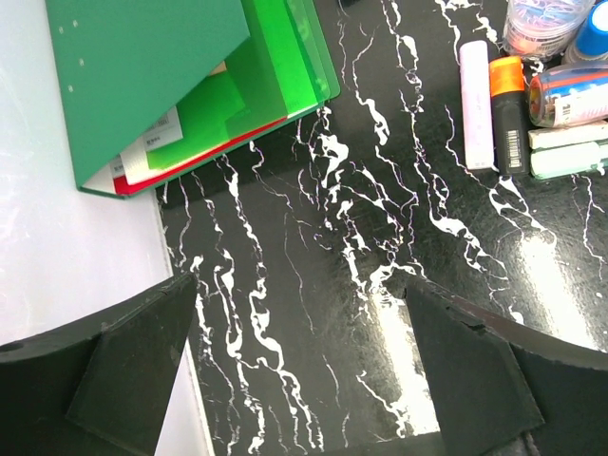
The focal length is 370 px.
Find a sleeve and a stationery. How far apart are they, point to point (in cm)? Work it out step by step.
Sleeve: pixel (295, 66), depth ≈ 41.6 cm
Stationery: pixel (509, 104), depth ≈ 32.6 cm
Difference in the image plane ≈ 20.5 cm
Depth difference = 41.6 - 32.6 = 9.0 cm
Distance = √(difference in the image plane² + depth difference²) = √(20.5² + 9.0²) = 22.4 cm
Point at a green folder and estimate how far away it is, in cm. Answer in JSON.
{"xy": [143, 66], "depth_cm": 35.4}
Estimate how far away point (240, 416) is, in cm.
40.7
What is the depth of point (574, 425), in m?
0.06
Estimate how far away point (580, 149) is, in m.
0.30
